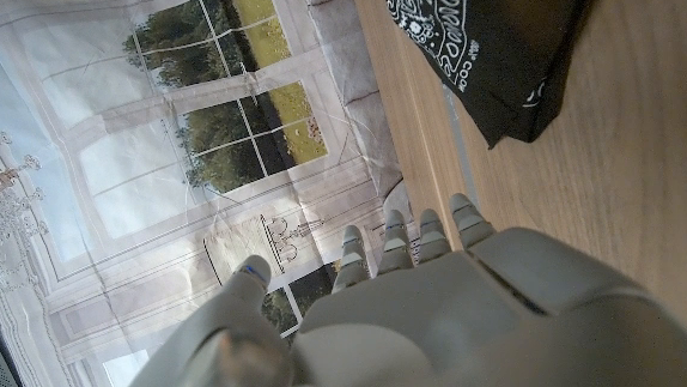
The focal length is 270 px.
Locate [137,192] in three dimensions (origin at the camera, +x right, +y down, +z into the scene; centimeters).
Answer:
(-35.5, -0.1, 47.0)

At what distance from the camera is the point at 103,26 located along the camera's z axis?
1.633 ft

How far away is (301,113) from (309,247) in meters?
0.24

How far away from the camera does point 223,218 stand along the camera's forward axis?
0.49 m

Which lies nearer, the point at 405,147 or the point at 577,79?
the point at 577,79

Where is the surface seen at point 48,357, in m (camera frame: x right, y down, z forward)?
(-0.556, 0.286, 0.507)

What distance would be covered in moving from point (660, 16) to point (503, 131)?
100 millimetres

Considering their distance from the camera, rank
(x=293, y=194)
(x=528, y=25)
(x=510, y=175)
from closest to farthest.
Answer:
(x=528, y=25), (x=510, y=175), (x=293, y=194)

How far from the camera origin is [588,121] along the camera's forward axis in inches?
6.01

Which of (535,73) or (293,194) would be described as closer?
(535,73)

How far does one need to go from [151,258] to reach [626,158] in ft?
1.99

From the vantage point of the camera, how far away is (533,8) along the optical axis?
13.0 centimetres

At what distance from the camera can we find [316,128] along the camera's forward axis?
1.759 ft

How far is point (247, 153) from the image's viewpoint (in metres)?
0.50

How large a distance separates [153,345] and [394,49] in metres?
0.61

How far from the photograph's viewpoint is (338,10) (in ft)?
1.79

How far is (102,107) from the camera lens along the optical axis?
469 mm

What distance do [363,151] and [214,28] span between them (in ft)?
1.16

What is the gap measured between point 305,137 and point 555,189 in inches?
16.63

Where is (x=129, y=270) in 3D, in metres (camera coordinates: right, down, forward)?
(-0.380, 0.127, 0.481)

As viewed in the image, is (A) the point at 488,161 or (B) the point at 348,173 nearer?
(A) the point at 488,161

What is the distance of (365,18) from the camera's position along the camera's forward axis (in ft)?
1.65

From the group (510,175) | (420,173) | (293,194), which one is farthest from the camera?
(293,194)
